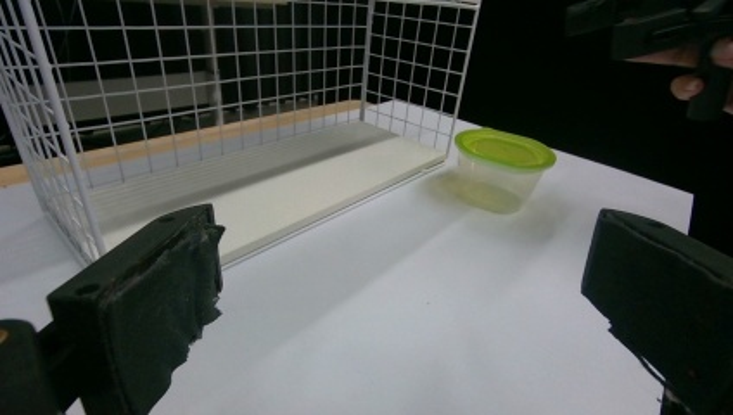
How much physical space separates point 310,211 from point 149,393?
0.271m

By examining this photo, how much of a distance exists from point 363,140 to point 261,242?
0.244 metres

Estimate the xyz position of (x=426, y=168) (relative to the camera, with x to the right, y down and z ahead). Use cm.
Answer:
(7.6, -4.7, 46.5)

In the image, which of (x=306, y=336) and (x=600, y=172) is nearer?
(x=306, y=336)

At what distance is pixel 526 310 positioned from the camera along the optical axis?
0.899ft

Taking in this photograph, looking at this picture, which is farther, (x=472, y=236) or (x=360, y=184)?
(x=360, y=184)

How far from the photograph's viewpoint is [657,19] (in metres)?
0.241

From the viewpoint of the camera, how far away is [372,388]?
0.681 ft

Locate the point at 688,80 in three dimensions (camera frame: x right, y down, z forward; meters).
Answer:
(0.266, -0.104, 0.305)

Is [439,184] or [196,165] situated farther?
[439,184]

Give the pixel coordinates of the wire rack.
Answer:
[216, 111]

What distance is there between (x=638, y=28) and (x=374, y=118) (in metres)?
0.392

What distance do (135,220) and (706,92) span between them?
47.0cm

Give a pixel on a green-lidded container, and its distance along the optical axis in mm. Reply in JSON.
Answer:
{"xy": [503, 170], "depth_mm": 357}

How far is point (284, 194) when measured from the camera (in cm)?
35.6

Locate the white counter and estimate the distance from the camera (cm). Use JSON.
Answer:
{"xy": [388, 329], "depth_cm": 24.6}

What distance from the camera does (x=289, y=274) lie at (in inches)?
11.10

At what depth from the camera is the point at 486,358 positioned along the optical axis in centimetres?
23.3

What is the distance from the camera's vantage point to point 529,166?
1.168 ft

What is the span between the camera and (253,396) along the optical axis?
19.6 centimetres
